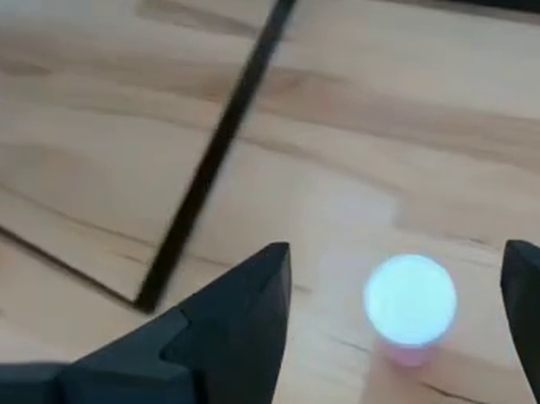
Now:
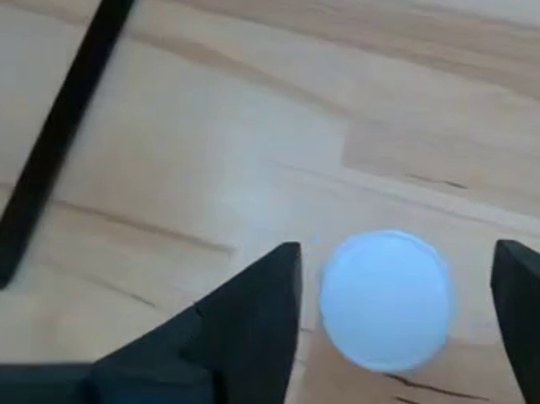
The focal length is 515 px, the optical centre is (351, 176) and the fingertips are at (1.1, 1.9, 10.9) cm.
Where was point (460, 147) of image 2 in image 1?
[485, 213]
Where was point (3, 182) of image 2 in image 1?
[150, 240]
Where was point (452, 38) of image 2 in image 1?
[479, 132]
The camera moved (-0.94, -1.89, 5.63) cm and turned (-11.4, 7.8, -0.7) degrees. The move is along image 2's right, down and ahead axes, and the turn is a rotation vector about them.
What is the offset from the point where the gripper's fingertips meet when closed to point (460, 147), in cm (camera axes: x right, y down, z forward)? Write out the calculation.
In image 1: (485, 213)
Lens distortion: small
With the camera's turn undone = (485, 213) rotated by (11.4, -7.8, 0.7) degrees = (413, 112)
Disparity in x = 413 - 460 = -47 px
Pixels from centre = 413 - 351 = 62 px
Depth = (focal length * move right - pixels from centre * move ahead) / disparity = (515 * (-0.94) - 62 * 5.63) / (-47) = (-484.1 - 349.06) / (-47) = -833.16 / (-47) = 17.7 cm
Right of the camera = (x - centre x) * depth / focal length = (460 - 351) * 17.7 / 515 = 3.7 cm
Down from the camera = (y - centre y) * depth / focal length = (147 - 176) * 17.7 / 515 = -1.0 cm
From the fingertips = (right, down, depth) - fingertips = (3.7, -1.0, 17.7) - (1.1, 1.9, 10.9) = (2.6, -2.9, 6.8) cm
Between the fingers? no
